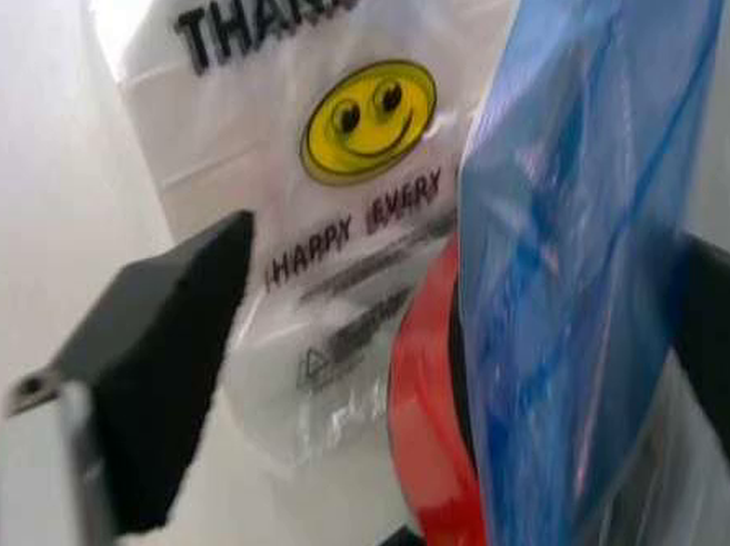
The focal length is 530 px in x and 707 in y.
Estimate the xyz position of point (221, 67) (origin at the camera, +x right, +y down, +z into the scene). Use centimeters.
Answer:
(-10.0, -10.9, 37.5)

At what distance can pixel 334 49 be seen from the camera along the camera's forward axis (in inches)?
15.80

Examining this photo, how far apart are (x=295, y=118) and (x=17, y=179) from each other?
189mm

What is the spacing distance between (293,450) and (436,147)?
0.22 meters

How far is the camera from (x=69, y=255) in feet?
1.28

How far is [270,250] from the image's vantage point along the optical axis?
41.7cm

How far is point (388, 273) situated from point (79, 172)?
0.775ft

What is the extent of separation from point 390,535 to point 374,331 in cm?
19.9

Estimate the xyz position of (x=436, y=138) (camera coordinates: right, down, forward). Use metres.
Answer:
(0.060, -0.084, 0.435)

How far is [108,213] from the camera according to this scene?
0.39 metres

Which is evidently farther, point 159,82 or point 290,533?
point 290,533

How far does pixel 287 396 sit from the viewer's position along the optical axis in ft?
1.40

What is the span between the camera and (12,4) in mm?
345

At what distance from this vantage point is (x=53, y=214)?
0.38m

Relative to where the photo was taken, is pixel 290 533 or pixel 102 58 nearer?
pixel 102 58

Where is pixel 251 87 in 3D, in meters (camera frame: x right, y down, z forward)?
(-0.082, -0.102, 0.389)

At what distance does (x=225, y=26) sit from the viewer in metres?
0.37

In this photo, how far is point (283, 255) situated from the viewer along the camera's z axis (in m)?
0.42

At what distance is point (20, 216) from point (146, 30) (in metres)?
0.13
